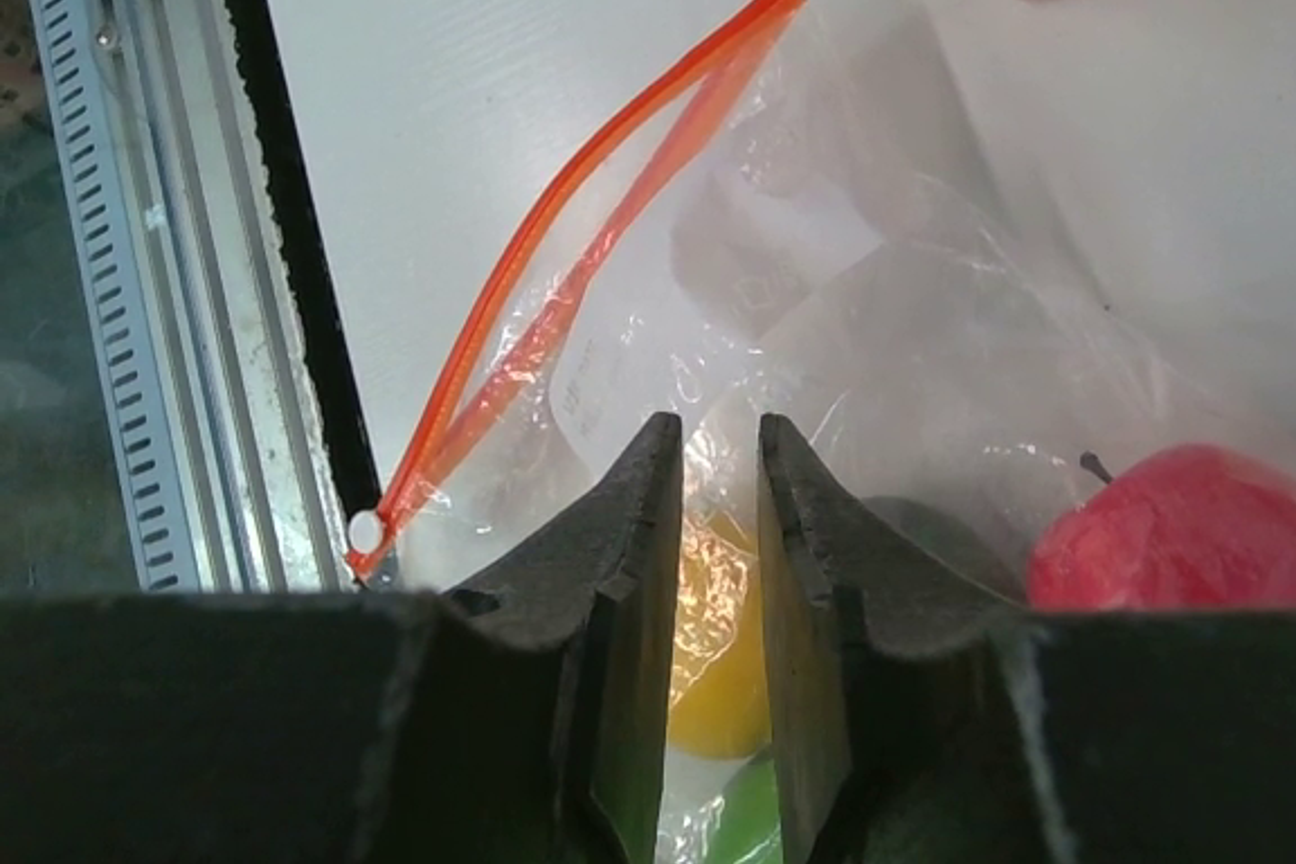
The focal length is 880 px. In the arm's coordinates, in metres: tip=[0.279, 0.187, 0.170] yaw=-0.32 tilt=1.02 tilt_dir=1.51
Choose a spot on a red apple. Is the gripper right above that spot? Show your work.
Red apple: at (1202, 529)
Spot straight below the gripper: (896, 412)
Error right in the picture ≈ 0.083 m
Error up in the picture ≈ -0.025 m
Picture right, in the arm's axes = (cos(yaw), sin(yaw)) = (cos(-0.32), sin(-0.32)) = (0.949, -0.315)
Picture up, in the arm's axes = (-sin(yaw), cos(yaw)) = (0.315, 0.949)
Move = error right · picture right + error up · picture up = 0.083 · (0.949, -0.315) + (-0.025) · (0.315, 0.949) = (0.071, -0.050) m
Target = tip + move = (0.279, 0.187) + (0.071, -0.050) = (0.350, 0.137) m
Length of the move = √(0.071² + (-0.050)²) = 0.087 m
Lined up (within 0.02 m)? 0.087 ≥ 0.02, so no
